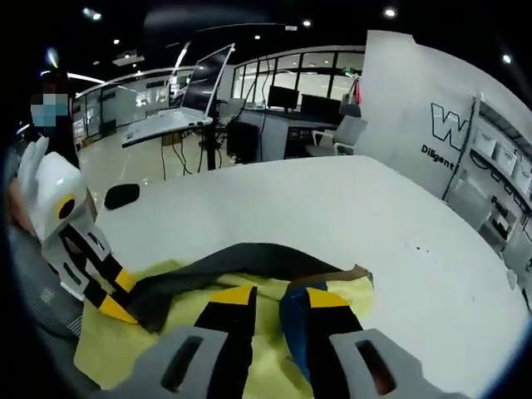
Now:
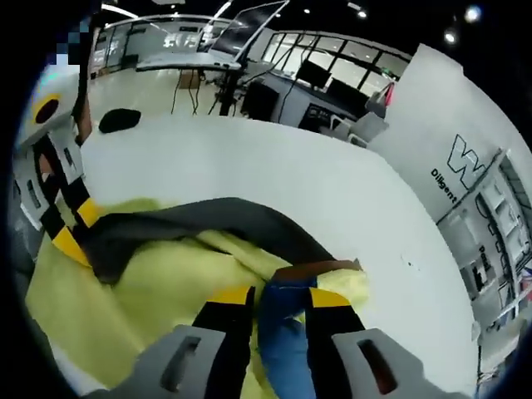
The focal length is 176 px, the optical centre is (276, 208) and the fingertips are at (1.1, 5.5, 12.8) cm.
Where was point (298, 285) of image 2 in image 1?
[301, 292]
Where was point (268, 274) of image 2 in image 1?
[280, 295]
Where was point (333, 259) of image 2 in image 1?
[339, 271]
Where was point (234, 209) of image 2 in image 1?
[243, 253]
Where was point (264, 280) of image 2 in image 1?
[278, 300]
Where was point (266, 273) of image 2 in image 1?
[279, 294]
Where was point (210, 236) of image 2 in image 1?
[228, 278]
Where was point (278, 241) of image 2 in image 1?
[285, 268]
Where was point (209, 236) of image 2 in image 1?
[227, 278]
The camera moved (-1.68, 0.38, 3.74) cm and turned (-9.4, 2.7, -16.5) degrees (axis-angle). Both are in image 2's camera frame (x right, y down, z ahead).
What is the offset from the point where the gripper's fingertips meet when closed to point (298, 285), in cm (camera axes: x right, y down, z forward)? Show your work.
Match in image 1: (301, 292)
Lens distortion: small
Corrected for the turn = (301, 292) rotated by (9.4, -2.7, 16.5) degrees = (272, 261)
Parallax in x = 272 - 298 = -26 px
Pixels from centre = 272 - 276 = -4 px
Depth = (focal length * move right - pixels from centre * move ahead) / parallax = (176 * (-1.68) - (-4) * 3.74) / (-26) = (-295.68 - (-14.96)) / (-26) = -280.72 / (-26) = 10.8 cm
Right of the camera: about 1.5 cm
Down from the camera: about 5.1 cm
From the fingertips = (right, down, depth) - fingertips = (1.5, 5.1, 10.8) - (1.1, 5.5, 12.8) = (0.4, -0.4, -2.0) cm
Is that point where the fingertips would close? yes
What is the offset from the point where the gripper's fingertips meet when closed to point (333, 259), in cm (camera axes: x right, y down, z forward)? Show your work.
Match in image 1: (339, 271)
Lens distortion: small
Corrected for the turn = (339, 271) rotated by (9.4, -2.7, 16.5) degrees = (312, 253)
Parallax in x = 312 - 333 = -21 px
Pixels from centre = 312 - 276 = 36 px
Depth = (focal length * move right - pixels from centre * move ahead) / parallax = (176 * (-1.68) - 36 * 3.74) / (-21) = (-295.68 - 134.64) / (-21) = -430.32 / (-21) = 20.5 cm
Right of the camera: about 7.2 cm
Down from the camera: about 6.4 cm
From the fingertips = (right, down, depth) - fingertips = (7.2, 6.4, 20.5) - (1.1, 5.5, 12.8) = (6.1, 0.9, 7.7) cm
Is that point where the fingertips would close? no
